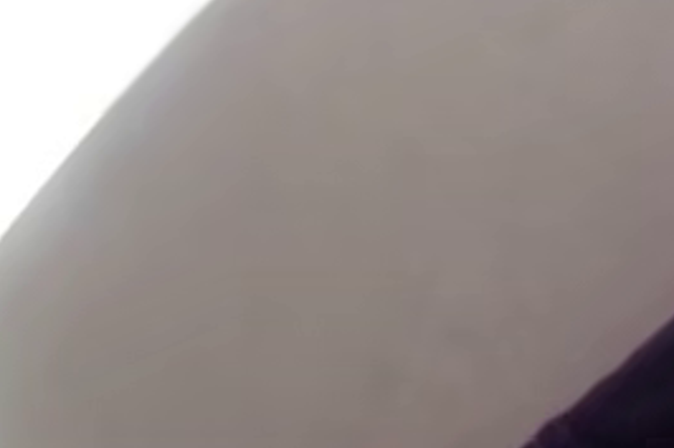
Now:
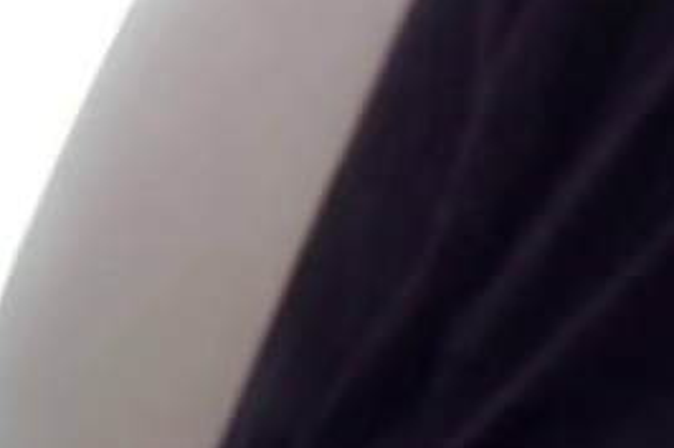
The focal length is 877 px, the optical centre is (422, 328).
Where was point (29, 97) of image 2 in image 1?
out of view
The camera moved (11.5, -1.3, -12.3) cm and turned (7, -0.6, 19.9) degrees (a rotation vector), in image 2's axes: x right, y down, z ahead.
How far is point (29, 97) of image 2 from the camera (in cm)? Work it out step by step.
Match in image 1: out of view, so can't triangulate
Depth ≈ 55.6 cm
